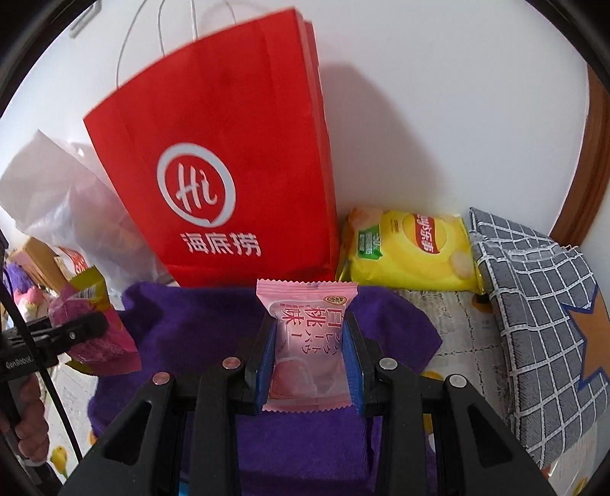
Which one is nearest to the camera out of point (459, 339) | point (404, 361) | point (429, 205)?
point (404, 361)

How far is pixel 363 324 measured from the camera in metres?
0.222

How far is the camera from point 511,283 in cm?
18.5

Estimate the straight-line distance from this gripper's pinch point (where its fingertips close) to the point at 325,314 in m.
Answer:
0.018

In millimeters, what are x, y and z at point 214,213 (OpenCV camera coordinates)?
(-85, -41, 195)

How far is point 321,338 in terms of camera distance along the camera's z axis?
0.110 metres

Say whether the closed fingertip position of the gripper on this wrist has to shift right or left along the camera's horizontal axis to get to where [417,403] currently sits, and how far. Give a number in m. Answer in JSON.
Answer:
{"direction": "right", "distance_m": 0.030}

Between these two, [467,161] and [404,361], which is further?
[467,161]

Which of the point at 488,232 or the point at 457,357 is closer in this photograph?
the point at 457,357

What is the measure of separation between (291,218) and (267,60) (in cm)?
12.1

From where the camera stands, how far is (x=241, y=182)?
0.553ft

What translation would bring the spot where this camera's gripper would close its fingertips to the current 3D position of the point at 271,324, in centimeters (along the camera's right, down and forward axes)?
(-1.9, -0.7, -2.5)

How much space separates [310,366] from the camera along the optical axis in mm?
103

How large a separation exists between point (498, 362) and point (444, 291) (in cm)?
11.1

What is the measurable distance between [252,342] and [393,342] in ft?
0.498

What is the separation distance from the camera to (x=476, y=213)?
0.282 meters

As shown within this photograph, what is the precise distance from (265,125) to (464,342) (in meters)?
0.270

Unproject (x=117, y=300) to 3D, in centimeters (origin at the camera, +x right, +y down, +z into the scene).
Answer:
(-33.8, 7.2, 30.6)

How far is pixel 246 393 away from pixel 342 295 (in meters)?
0.074

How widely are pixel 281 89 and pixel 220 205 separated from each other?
0.365ft

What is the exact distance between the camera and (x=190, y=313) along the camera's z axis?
266mm

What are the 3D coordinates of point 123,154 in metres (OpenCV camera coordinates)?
(-0.176, -0.099, 0.153)

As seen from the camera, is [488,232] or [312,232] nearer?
[312,232]

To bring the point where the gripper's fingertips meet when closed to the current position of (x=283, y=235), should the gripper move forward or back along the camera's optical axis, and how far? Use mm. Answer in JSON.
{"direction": "forward", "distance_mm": 73}

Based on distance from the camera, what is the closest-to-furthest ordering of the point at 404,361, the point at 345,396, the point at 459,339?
1. the point at 345,396
2. the point at 404,361
3. the point at 459,339

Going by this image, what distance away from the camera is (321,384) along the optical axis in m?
0.100

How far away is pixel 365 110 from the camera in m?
0.223
